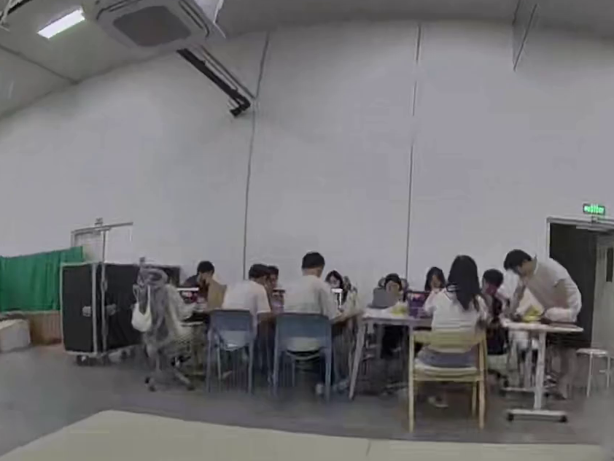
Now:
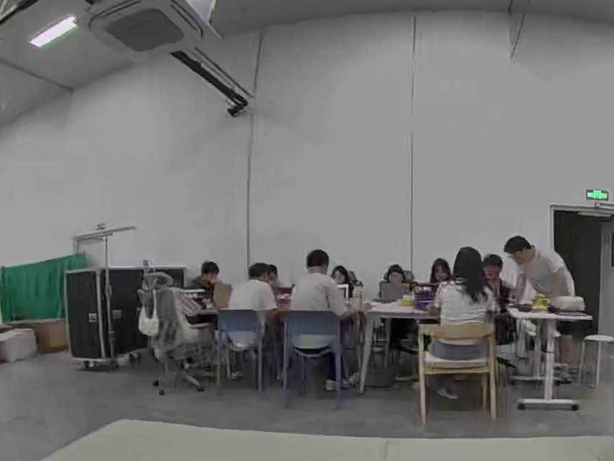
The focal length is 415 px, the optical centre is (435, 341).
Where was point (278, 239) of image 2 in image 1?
[274, 241]
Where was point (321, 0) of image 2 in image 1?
[328, 5]
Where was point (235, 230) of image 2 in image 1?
[233, 230]
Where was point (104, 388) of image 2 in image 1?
[95, 382]
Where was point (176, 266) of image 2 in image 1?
[173, 264]
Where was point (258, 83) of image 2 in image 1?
[262, 85]
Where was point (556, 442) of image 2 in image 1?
[540, 449]
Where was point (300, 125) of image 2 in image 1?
[301, 129]
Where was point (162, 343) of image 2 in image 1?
[154, 339]
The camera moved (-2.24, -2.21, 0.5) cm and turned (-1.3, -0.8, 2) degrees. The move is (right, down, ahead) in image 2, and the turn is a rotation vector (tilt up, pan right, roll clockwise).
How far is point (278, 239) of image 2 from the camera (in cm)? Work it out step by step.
Match in image 1: (274, 241)
Lens distortion: too large to triangulate
Depth by eye ≈ 583.4 cm
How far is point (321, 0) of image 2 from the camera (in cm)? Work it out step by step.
Match in image 1: (328, 5)
Lens distortion: too large to triangulate
Depth by eye ≈ 476.4 cm
